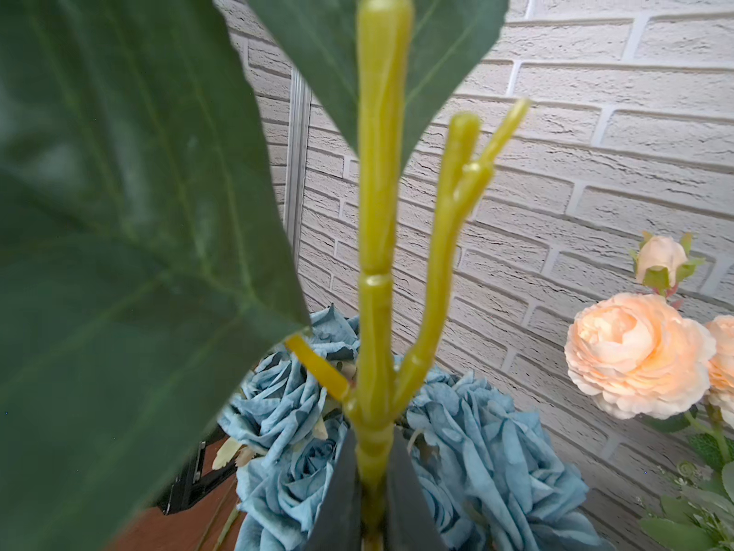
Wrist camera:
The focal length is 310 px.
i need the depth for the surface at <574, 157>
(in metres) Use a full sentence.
Along the camera's viewing axis, the surface at <574, 157> is 0.434 m out.
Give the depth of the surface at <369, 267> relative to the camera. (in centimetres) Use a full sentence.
In camera coordinates, the surface at <369, 267> has a depth of 6.5 cm.
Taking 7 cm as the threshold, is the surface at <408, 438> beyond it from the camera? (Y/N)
Y
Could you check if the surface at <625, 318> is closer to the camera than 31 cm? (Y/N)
Y
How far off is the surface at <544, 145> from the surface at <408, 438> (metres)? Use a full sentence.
In the real scene, the surface at <408, 438> and the surface at <544, 145> are separated by 0.463 m, point to point.
